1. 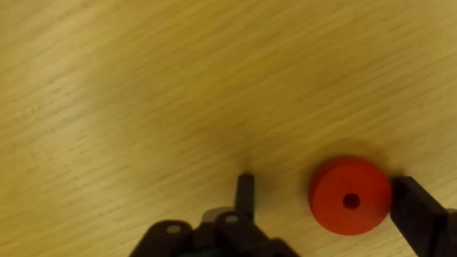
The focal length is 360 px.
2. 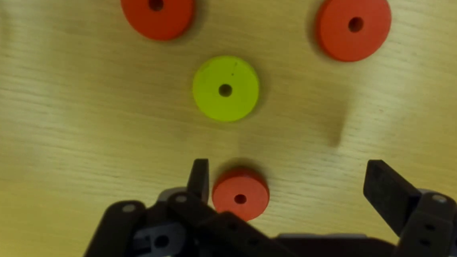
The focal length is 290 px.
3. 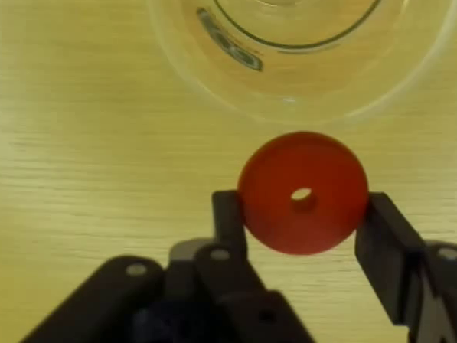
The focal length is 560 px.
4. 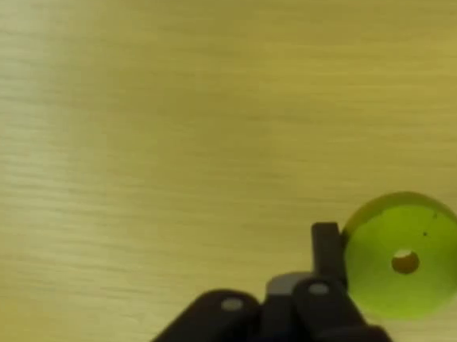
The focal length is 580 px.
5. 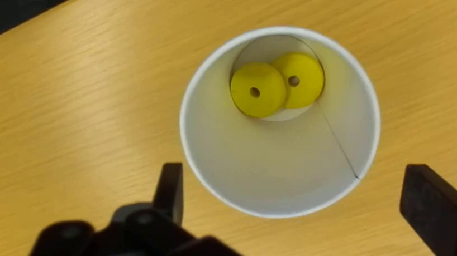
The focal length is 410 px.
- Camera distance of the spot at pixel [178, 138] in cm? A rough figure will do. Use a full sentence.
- In this image, the depth of the spot at pixel [178, 138] is roughly 31 centimetres.
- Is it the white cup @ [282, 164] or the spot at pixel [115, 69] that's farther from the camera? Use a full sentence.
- Given the white cup @ [282, 164] and the spot at pixel [115, 69], the farther one from the lens is the spot at pixel [115, 69].
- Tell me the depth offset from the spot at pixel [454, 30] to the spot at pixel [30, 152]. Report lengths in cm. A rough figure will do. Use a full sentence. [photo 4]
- Relative to the spot at pixel [454, 30], the spot at pixel [30, 152] is further back by 6 centimetres.
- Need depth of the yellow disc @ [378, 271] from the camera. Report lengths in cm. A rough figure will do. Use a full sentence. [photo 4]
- Looking through the camera, the yellow disc @ [378, 271] is about 15 centimetres away.
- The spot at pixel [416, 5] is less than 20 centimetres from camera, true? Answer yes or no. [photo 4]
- No.
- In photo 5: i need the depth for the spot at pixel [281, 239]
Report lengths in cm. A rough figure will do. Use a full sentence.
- The picture puts the spot at pixel [281, 239] at a depth of 33 centimetres.
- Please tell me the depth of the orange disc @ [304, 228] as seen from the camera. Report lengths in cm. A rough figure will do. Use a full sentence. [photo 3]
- From where the picture was taken, the orange disc @ [304, 228] is about 16 centimetres away.
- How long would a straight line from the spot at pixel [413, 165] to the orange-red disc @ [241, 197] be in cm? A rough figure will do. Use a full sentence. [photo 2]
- The segment joining the spot at pixel [413, 165] and the orange-red disc @ [241, 197] has a length of 11 centimetres.
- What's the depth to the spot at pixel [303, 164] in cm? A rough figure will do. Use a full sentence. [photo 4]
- The camera is separated from the spot at pixel [303, 164] by 28 centimetres.
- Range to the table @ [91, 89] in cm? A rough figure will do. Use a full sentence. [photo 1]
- The depth of the table @ [91, 89] is 16 centimetres.
